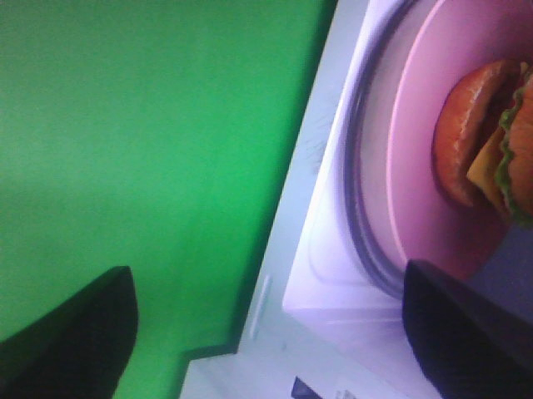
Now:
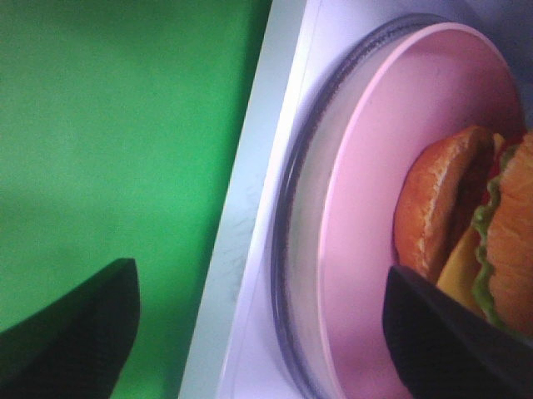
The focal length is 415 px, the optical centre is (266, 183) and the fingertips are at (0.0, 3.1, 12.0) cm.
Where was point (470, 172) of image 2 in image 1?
[500, 92]
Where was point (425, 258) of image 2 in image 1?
[458, 156]
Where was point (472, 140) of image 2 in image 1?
[503, 68]
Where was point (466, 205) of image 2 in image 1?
[495, 116]
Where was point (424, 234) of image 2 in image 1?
[459, 137]
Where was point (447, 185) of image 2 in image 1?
[481, 100]
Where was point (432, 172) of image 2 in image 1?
[469, 90]
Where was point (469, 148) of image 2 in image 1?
[500, 73]
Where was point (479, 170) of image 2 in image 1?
[507, 89]
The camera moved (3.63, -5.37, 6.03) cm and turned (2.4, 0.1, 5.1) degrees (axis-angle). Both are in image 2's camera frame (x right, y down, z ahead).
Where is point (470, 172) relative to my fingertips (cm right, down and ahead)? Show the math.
In image 1: (500, 92)
Lens distortion: small
With the camera's turn undone = (500, 92) rotated by (-2.4, -0.1, -5.1) degrees = (489, 90)
Parallax in y = 90 - 172 = -82 px
Pixels from centre = 90 - 183 = -93 px
Depth = (focal length * move down - pixels from centre * move ahead) / parallax = (415 * (-5.37) - (-93) * 6.03) / (-82) = (-2228.55 - (-560.79)) / (-82) = -1667.76 / (-82) = 20.3 cm
Right of the camera = (x - centre x) * depth / focal length = (470 - 266) * 20.3 / 415 = 10.0 cm
Down from the camera = (y - centre y) * depth / focal length = (172 - 183) * 20.3 / 415 = -0.5 cm
From the fingertips = (right, down, depth) - fingertips = (10.0, -0.5, 20.3) - (0.0, 3.1, 12.0) = (10.0, -3.6, 8.3) cm
Between the fingers? no
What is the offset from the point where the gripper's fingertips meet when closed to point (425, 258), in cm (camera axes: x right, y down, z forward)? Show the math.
In image 1: (458, 156)
Lens distortion: small
With the camera's turn undone = (458, 156) rotated by (-2.4, -0.1, -5.1) degrees = (454, 157)
Parallax in y = 157 - 258 = -101 px
Pixels from centre = 157 - 183 = -26 px
Depth = (focal length * move down - pixels from centre * move ahead) / parallax = (415 * (-5.37) - (-26) * 6.03) / (-101) = (-2228.55 - (-156.78)) / (-101) = -2071.77 / (-101) = 20.5 cm
Right of the camera ≈ 7.7 cm
Down from the camera ≈ 3.7 cm
From the fingertips = (right, down, depth) - fingertips = (7.7, 3.7, 20.5) - (0.0, 3.1, 12.0) = (7.7, 0.6, 8.5) cm
Between the fingers? no
